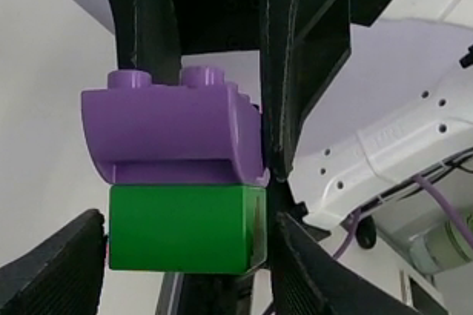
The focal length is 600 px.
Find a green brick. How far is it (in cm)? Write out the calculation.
Position in the image: (165, 229)
Opposite edges: (187, 186), (187, 272)
Span in pixels = 272 - 186 = 86 px
True span ~ 1.9 cm
Distance from the camera = focal length * true span / span in pixels = 600 * 1.9 / 86 = 13.3 cm
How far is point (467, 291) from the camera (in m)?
1.12
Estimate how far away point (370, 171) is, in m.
0.52
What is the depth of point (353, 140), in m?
0.54
